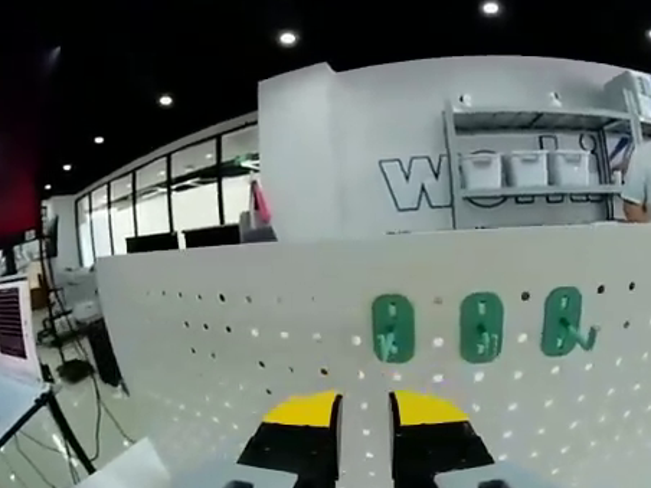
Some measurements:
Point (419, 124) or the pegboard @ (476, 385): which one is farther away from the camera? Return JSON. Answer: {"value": "point (419, 124)"}
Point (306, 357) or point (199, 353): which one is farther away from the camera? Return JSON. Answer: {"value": "point (199, 353)"}
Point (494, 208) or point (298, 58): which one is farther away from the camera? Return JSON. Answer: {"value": "point (298, 58)"}
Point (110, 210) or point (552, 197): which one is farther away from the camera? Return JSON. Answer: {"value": "point (110, 210)"}
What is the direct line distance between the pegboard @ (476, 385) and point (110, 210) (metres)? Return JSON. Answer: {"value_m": 6.28}
